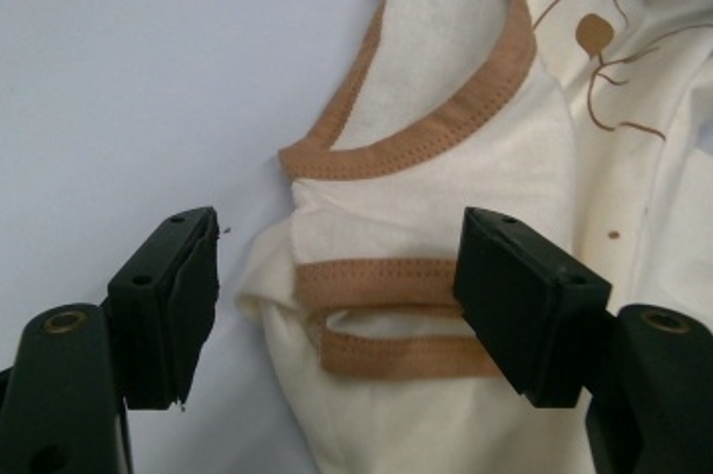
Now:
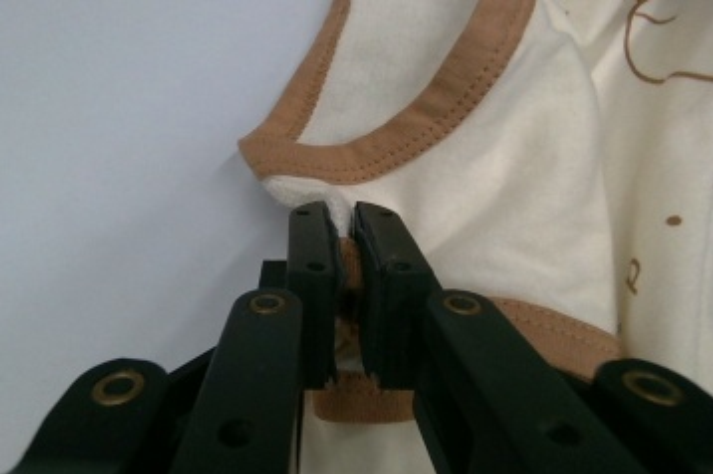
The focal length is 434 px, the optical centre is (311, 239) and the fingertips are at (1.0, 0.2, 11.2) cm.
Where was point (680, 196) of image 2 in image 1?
[619, 216]
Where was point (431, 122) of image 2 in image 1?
[447, 131]
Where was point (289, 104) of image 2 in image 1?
[326, 122]
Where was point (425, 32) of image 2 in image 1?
[442, 66]
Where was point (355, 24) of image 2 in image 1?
[383, 56]
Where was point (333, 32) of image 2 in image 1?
[365, 62]
